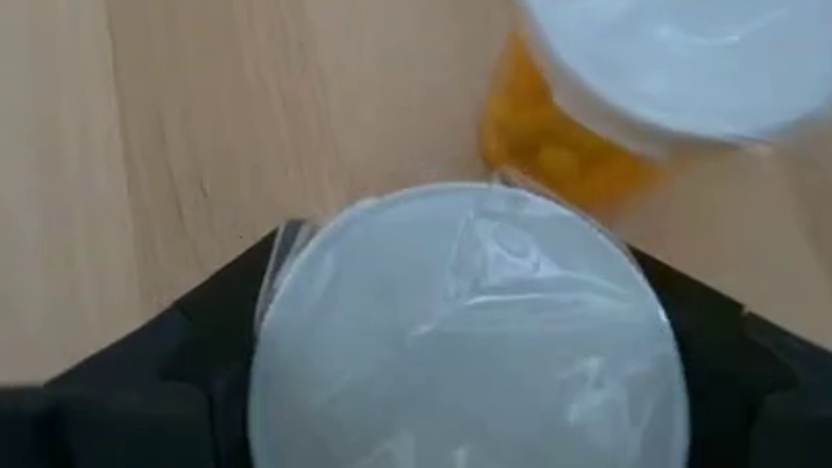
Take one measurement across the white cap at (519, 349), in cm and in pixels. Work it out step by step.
Actual size: about 4.5 cm
Endpoints: (255, 349), (677, 349)
Size in the image = 677 - 255 = 422 px
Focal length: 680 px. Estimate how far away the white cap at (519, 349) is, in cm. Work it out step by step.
Depth = focal length * actual size / size in the image = 680 * 4.5 / 422 = 7.3 cm
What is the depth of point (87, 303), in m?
0.135
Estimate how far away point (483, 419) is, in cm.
6.7
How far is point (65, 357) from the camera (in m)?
0.132
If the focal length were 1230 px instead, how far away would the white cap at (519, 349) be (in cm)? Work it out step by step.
Depth = focal length * actual size / size in the image = 1230 * 4.5 / 422 = 13.1 cm
